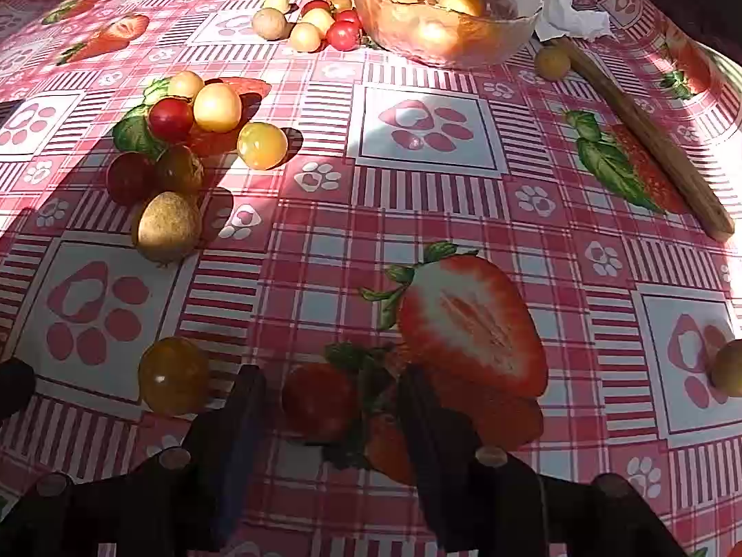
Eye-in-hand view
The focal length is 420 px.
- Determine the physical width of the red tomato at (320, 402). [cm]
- 2.1 cm
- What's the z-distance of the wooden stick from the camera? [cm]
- 18.5 cm
